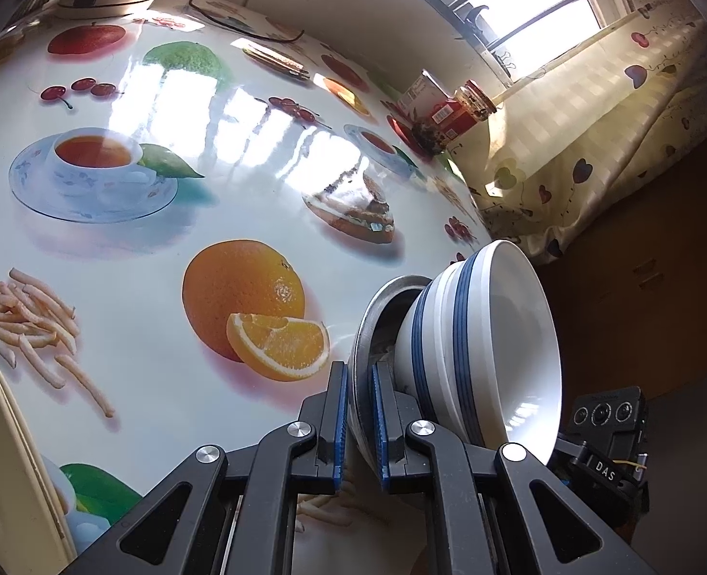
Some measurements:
**Question:** Any idea how far the surface at (349, 308) is from the surface at (199, 239)? Round it.
**Answer:** Best guess: 9 cm.

**Question:** Is the surface at (587, 295) farther from the camera than the surface at (349, 308)? Write 1 for yes and 0 for no.
**Answer:** 1

**Question:** For my depth test, please say which of the surface at (246, 176) and the surface at (199, 239) is the farther object.
**Answer:** The surface at (246, 176) is the farther one.

**Question:** Please tell me the depth of the surface at (373, 94) as seen from the camera. Round it.
**Answer:** It's 41 cm away.

**Question:** Give me the depth of the surface at (378, 51). Round it.
**Answer:** It's 46 cm away.

**Question:** For this image, is the surface at (435, 260) less than 20 cm away from the camera? Write 1 for yes and 0 for no.
**Answer:** 0

**Question:** Measure the straight-line distance from the surface at (587, 295) to the surface at (378, 51). Round it.
**Answer:** Around 94 cm.

**Question:** distance from the surface at (373, 94) to the surface at (246, 176)? Round it.
**Answer:** Around 35 cm.

